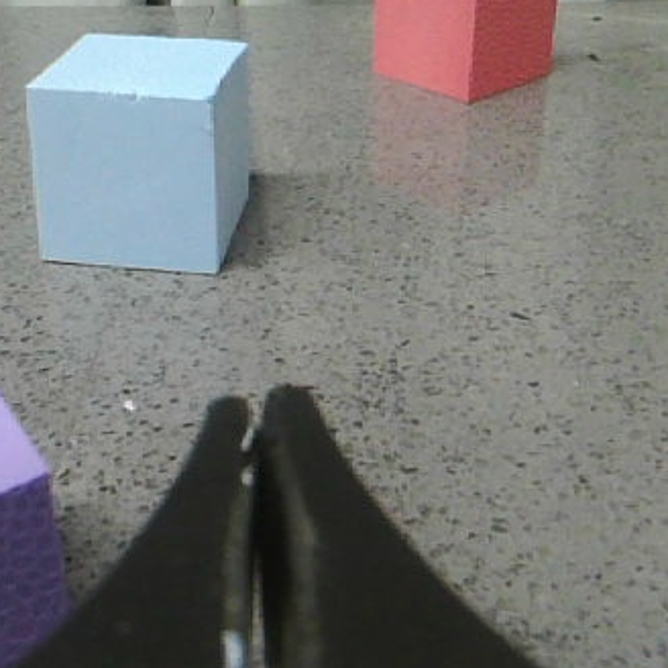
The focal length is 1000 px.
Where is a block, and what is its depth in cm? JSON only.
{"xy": [139, 121], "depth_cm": 30.5}
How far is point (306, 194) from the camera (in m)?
0.38
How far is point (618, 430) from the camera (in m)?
0.25
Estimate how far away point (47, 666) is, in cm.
6.6
